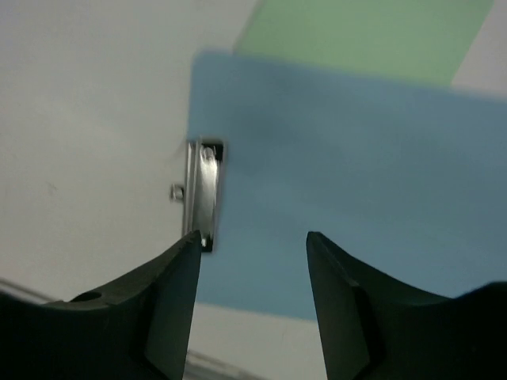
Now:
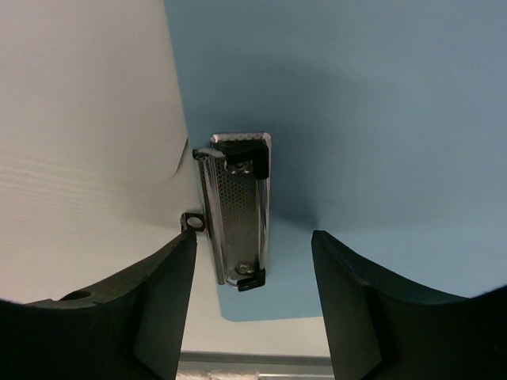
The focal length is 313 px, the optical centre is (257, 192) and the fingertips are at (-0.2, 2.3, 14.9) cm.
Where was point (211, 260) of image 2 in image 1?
[182, 224]
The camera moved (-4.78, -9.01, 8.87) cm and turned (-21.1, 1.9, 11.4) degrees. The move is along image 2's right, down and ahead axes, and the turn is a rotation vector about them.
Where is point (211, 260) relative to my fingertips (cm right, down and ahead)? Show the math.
In image 1: (182, 224)
Lens distortion: small
Without the rotation = (182, 224) rotated by (21.1, -1.9, -11.4) degrees = (165, 123)
Shift in y = 123 - 260 = -137 px
Pixels from centre = 123 - 192 = -69 px
Depth = (focal length * move down - pixels from centre * move ahead) / shift = (313 * (-9.01) - (-69) * 8.87) / (-137) = (-2820.13 - (-612.03)) / (-137) = -2208.1 / (-137) = 16.1 cm
Right of the camera = (x - centre x) * depth / focal length = (211 - 257) * 16.1 / 313 = -2.4 cm
Down from the camera = (y - centre y) * depth / focal length = (260 - 192) * 16.1 / 313 = 3.5 cm
From the fingertips = (right, down, depth) - fingertips = (-2.4, 3.5, 16.1) - (-0.2, 2.3, 14.9) = (-2.2, 1.2, 1.2) cm
Between the fingers? maybe
